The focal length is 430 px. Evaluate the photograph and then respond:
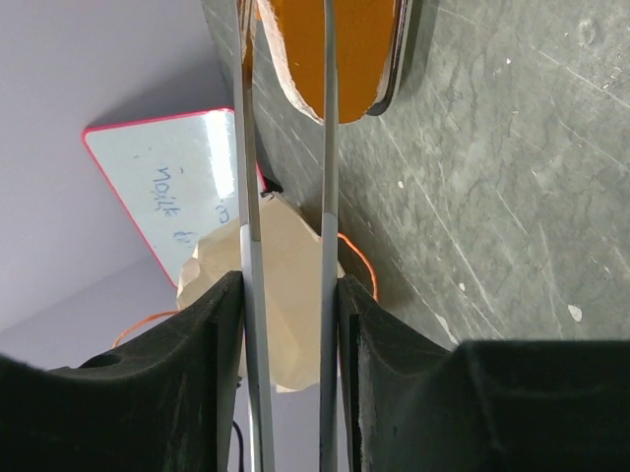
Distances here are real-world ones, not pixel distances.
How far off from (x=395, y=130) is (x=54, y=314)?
1.00 m

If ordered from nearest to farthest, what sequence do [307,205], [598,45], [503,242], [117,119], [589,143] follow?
1. [598,45]
2. [589,143]
3. [503,242]
4. [307,205]
5. [117,119]

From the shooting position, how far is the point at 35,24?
1.824ft

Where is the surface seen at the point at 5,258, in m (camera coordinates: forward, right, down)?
(0.831, -0.614, 0.044)

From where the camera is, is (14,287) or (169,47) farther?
(14,287)

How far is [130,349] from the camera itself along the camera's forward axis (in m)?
0.09

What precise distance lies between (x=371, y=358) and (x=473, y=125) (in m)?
0.20

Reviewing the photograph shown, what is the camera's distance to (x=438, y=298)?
39.0 cm

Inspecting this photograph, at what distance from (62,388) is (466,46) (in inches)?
9.02

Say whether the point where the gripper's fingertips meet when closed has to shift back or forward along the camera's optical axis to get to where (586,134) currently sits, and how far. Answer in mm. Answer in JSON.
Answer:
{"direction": "forward", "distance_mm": 30}

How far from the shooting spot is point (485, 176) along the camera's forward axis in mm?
250

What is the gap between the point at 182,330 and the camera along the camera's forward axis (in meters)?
0.09

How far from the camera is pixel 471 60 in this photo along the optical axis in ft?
0.71

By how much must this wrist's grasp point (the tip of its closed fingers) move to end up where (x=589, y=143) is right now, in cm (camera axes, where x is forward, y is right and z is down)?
(3.1, 12.3, -5.7)

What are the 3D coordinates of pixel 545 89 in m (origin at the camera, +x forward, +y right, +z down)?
(0.186, 0.101, -0.064)

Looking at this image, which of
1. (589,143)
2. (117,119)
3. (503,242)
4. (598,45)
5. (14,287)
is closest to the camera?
(598,45)

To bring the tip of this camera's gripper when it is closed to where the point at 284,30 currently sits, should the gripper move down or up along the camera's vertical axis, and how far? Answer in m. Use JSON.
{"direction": "up", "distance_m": 0.120}

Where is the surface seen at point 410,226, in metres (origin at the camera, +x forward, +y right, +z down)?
(0.372, 0.083, -0.008)

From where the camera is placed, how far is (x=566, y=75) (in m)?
0.17

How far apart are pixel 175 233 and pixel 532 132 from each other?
758mm

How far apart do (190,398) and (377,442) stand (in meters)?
0.04

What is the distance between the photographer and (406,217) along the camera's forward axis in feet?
1.22

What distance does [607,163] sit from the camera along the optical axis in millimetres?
176

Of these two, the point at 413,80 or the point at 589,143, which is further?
the point at 413,80

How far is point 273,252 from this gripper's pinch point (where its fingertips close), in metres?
0.31

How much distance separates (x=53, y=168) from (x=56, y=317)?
1.427ft

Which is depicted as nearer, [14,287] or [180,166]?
[180,166]
